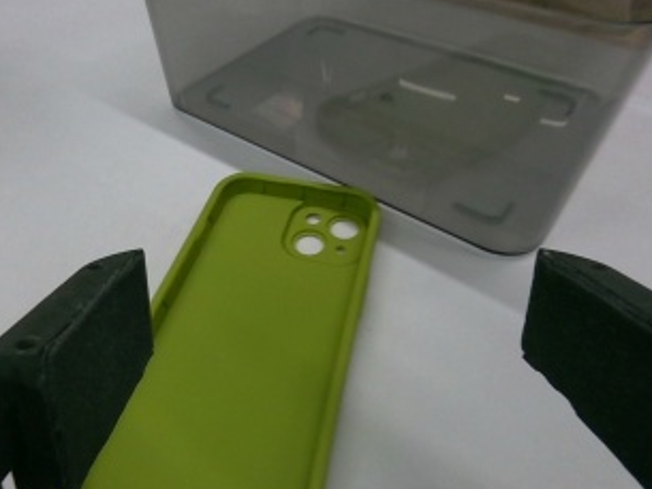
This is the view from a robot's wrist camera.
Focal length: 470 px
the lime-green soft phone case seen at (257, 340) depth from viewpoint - 173mm
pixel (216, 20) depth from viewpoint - 211mm
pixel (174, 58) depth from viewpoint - 247mm
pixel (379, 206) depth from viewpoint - 224mm
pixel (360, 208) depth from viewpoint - 215mm
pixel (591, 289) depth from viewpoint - 83mm
